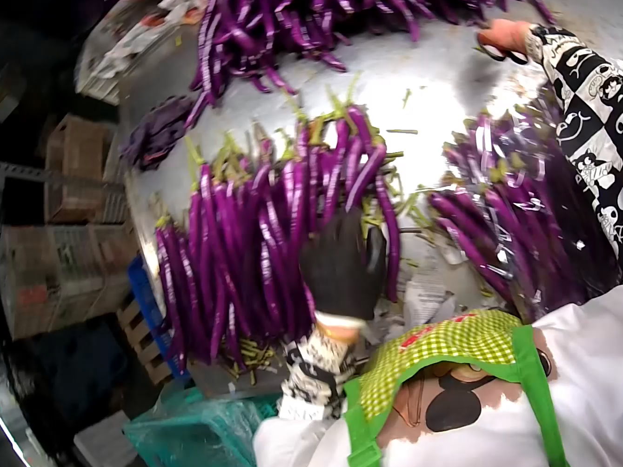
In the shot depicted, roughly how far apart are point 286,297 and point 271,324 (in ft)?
0.205

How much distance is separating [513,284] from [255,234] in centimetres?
42.3

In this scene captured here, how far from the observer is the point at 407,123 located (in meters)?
0.475

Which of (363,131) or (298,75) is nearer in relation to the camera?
(363,131)

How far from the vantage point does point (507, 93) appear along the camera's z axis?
41.0 centimetres

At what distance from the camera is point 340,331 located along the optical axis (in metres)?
0.324

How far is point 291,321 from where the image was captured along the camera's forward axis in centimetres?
47.4

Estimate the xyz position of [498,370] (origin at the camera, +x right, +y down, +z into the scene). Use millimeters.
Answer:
(151, 116, 179)

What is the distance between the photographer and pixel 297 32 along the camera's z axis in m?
0.427

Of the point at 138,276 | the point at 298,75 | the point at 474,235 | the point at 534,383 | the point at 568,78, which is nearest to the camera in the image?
the point at 534,383

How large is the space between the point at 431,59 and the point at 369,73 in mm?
132

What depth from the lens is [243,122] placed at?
58.2cm

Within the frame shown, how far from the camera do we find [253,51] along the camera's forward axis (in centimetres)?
46.6

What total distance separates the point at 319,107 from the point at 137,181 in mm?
539

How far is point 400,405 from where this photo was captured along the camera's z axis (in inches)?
8.64

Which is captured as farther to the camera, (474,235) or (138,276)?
(138,276)

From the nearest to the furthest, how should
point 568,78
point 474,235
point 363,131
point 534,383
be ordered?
point 534,383, point 568,78, point 474,235, point 363,131

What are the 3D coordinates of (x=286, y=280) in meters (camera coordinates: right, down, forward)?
(-0.042, 0.077, 0.468)

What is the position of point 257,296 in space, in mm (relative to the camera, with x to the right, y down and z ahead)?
(-95, 108, 480)

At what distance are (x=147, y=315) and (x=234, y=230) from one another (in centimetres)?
101.1

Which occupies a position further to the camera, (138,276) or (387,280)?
(138,276)

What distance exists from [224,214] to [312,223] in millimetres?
165

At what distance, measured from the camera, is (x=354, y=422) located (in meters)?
0.230
